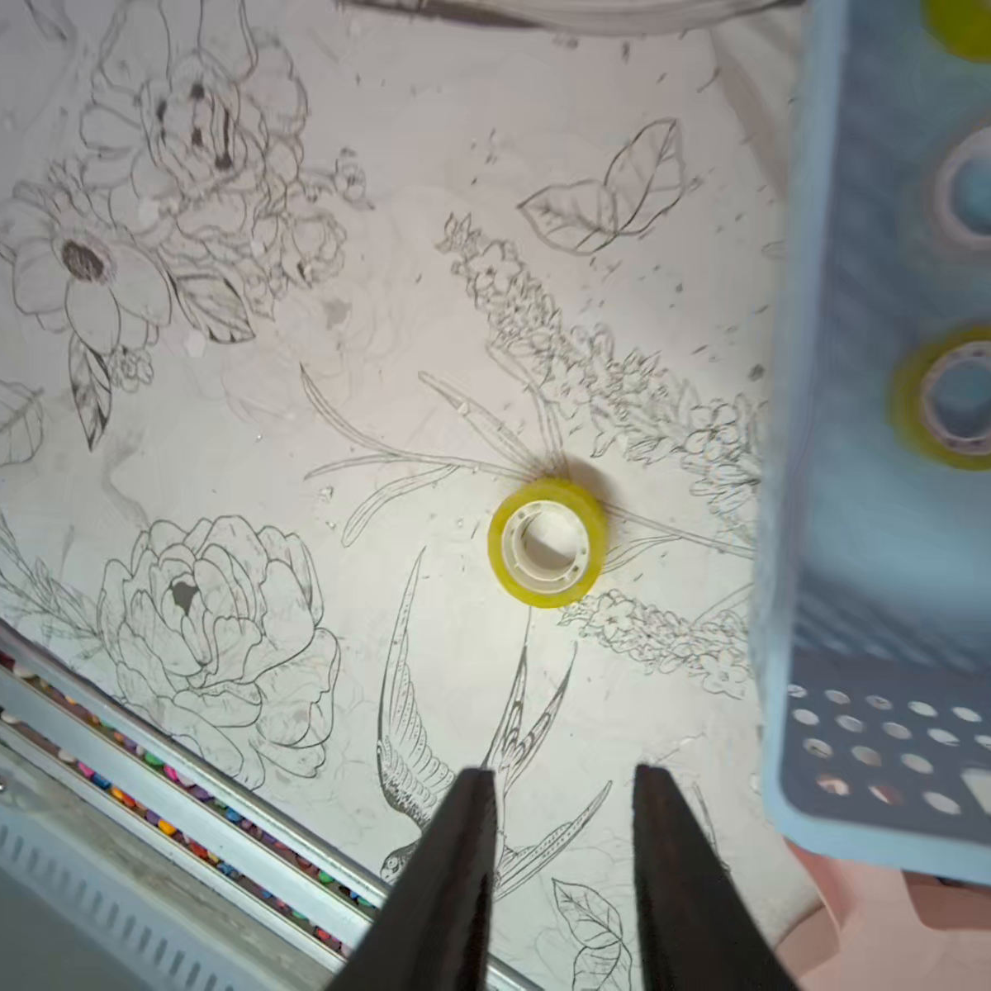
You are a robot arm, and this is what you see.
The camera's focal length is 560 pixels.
The roll at pixel [546, 531]: how wide?
(A) 4.9 cm
(B) 20.3 cm
(C) 2.4 cm
(D) 9.9 cm
A
Distance of the roll at pixel [546, 531] from the lens?
(A) 6.1 cm
(B) 12.1 cm
(C) 24.1 cm
(D) 3.1 cm
C
